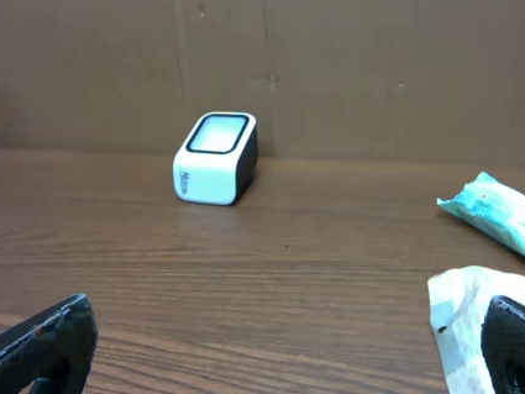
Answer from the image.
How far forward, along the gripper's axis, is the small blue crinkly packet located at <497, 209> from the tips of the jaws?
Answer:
About 28.1 centimeters
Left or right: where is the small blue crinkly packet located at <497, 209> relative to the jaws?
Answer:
Right
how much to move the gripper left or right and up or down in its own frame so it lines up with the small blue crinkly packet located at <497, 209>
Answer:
Right by 21.1 centimeters and down by 13.3 centimeters
